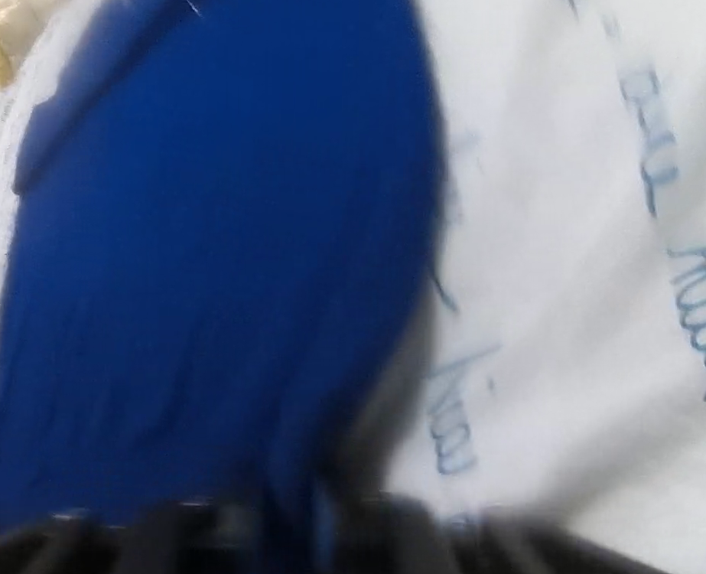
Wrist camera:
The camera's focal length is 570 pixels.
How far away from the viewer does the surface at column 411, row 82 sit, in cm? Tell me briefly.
The surface at column 411, row 82 is at a depth of 18.6 cm.

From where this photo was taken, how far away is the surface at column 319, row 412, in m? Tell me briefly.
The range from the camera to the surface at column 319, row 412 is 0.154 m.

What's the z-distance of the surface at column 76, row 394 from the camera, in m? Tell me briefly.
The estimated depth of the surface at column 76, row 394 from the camera is 0.267 m.

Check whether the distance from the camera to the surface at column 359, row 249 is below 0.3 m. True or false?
true

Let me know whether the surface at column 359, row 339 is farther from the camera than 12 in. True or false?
false

